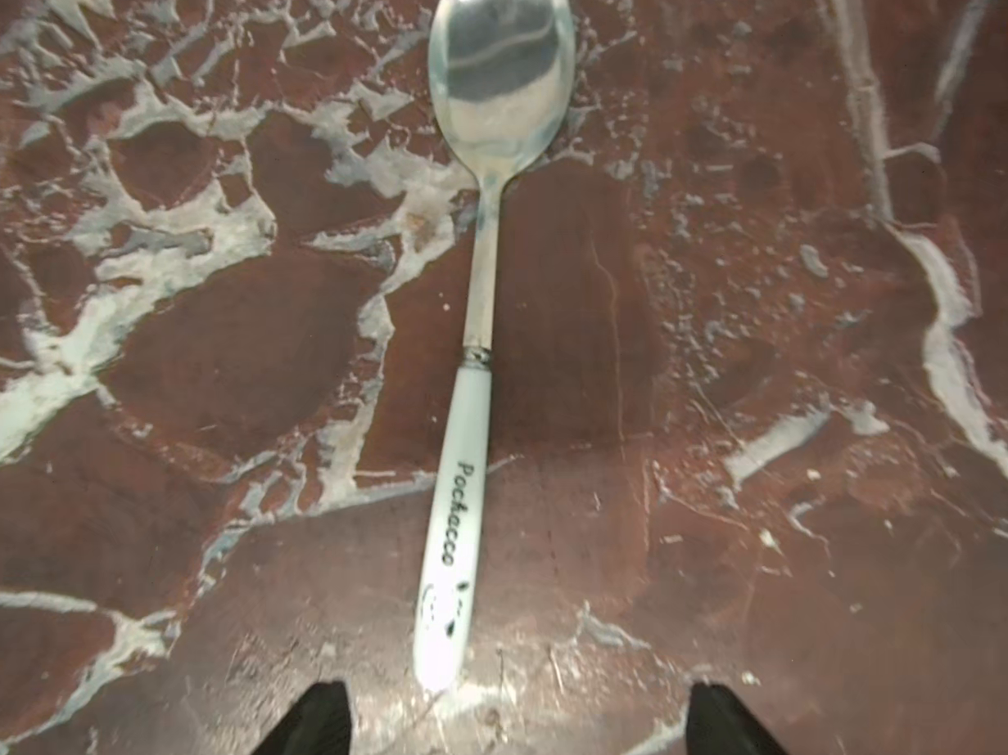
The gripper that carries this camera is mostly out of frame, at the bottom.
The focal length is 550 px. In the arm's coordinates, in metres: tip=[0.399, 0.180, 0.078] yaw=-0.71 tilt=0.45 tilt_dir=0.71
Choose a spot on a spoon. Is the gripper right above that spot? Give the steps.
Spoon: pixel (504, 43)
Going straight down, the gripper lands at: (502, 582)
Offset right in the picture ≈ -0.002 m
Offset up in the picture ≈ 0.130 m
Picture right, in the arm's axes = (cos(yaw), sin(yaw)) = (cos(-0.71), sin(-0.71)) = (0.758, -0.652)
Picture up, in the arm's axes = (-sin(yaw), cos(yaw)) = (0.652, 0.758)
Move = offset right · picture right + offset up · picture up = -0.002 · (0.758, -0.652) + 0.130 · (0.652, 0.758) = (0.083, 0.100) m
Goal = tip + move = (0.399, 0.180) + (0.083, 0.100) = (0.482, 0.280) m
Distance to move = √(0.083² + 0.100²) = 0.130 m
Lined up (within 0.02 m)? 0.130 ≥ 0.02, so no
